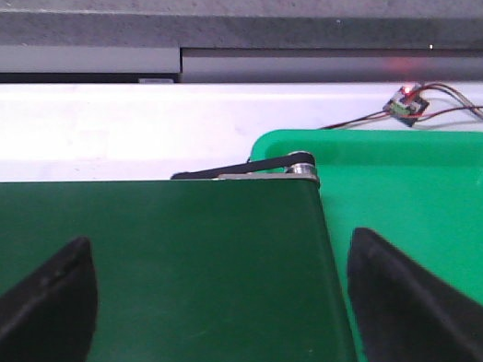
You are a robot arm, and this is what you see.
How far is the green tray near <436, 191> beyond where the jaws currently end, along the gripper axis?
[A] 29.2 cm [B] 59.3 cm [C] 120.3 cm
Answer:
A
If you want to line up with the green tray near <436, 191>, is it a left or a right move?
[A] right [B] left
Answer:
A
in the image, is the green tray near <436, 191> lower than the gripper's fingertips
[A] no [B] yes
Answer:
A
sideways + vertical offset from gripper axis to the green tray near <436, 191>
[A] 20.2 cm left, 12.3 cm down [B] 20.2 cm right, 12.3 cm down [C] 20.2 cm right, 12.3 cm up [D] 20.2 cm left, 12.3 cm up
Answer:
B
